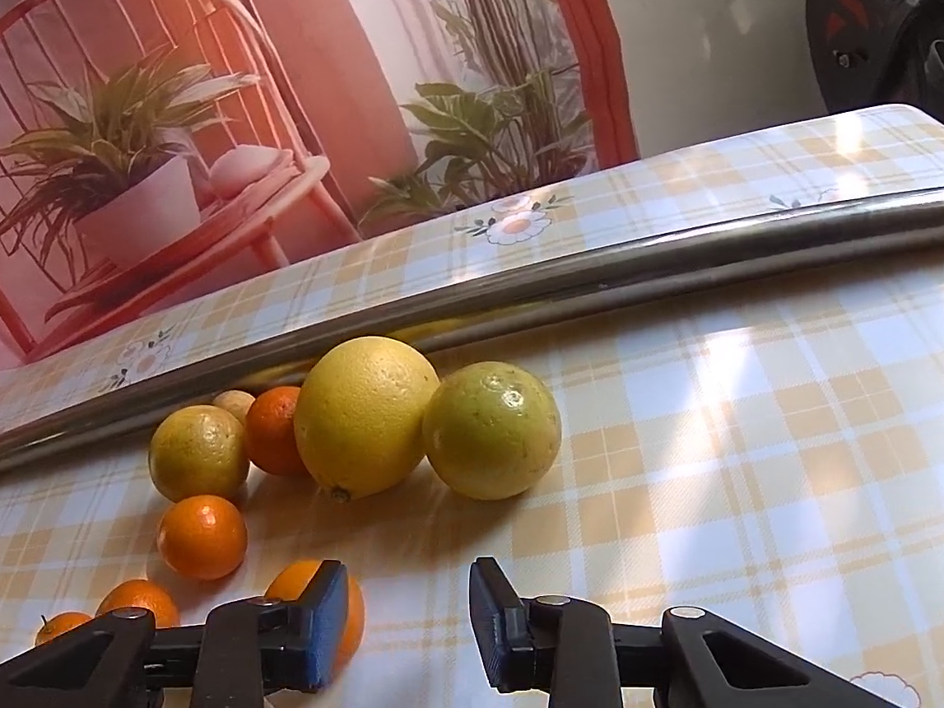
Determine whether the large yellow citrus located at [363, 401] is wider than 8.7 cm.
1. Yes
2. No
2
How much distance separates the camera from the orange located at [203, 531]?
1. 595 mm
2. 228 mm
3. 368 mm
2
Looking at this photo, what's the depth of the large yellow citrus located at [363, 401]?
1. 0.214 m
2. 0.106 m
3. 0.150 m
1
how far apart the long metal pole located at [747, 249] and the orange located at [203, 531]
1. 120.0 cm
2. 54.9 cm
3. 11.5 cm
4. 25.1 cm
4
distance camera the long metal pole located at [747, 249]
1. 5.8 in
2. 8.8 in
2
